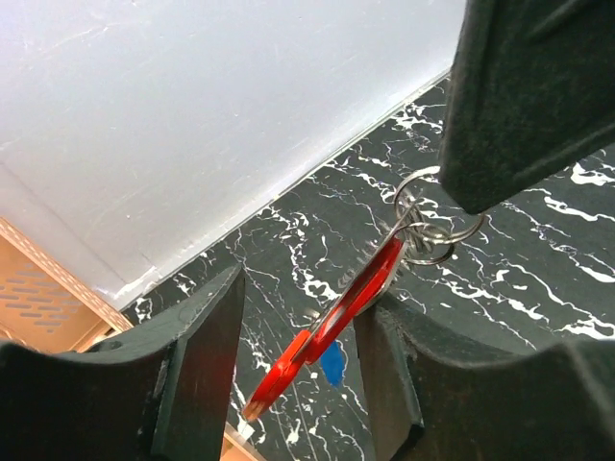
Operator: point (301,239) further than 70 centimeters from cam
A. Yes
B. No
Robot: B
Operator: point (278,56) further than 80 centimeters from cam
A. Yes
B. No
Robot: B
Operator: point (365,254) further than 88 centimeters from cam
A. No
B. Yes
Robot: A
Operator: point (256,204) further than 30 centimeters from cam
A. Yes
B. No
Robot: A
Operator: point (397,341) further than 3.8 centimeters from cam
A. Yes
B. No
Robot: A
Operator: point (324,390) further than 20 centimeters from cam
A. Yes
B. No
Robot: A
